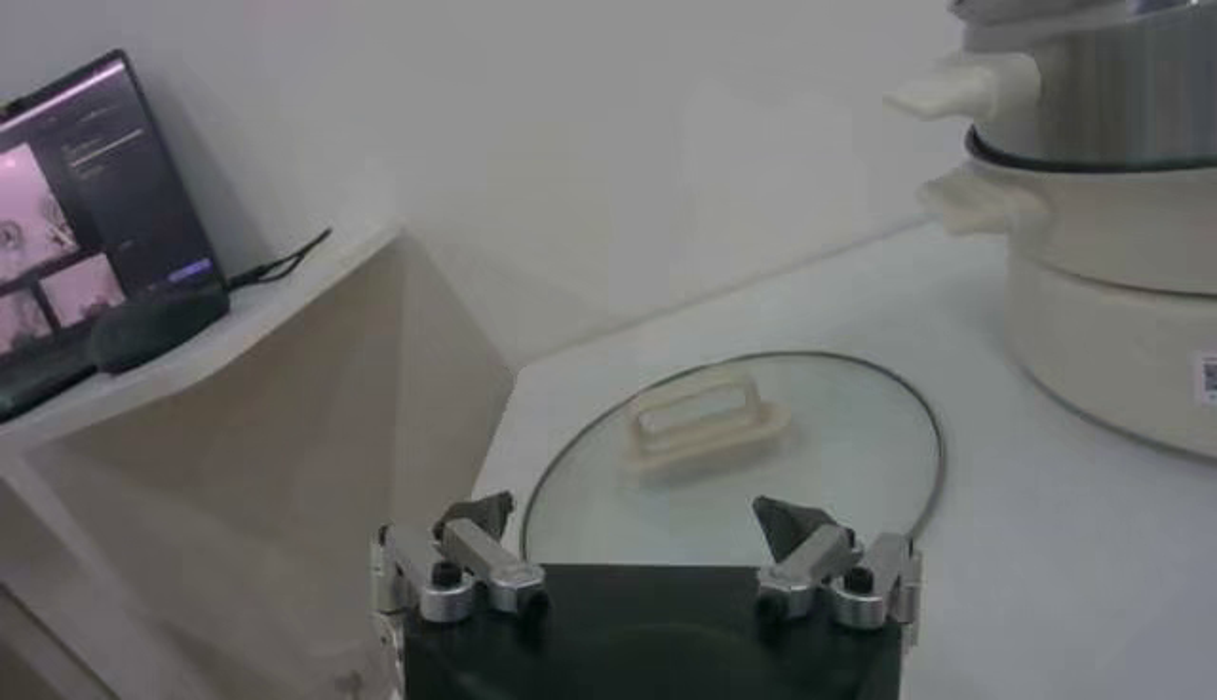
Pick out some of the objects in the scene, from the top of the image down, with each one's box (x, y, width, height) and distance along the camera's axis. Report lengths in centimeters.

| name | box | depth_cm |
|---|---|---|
| white electric steamer pot | [888, 0, 329, 457] | 25.6 |
| laptop | [0, 51, 222, 369] | 64.1 |
| black computer mouse | [87, 285, 143, 90] | 43.2 |
| glass pot lid | [521, 352, 424, 215] | 44.0 |

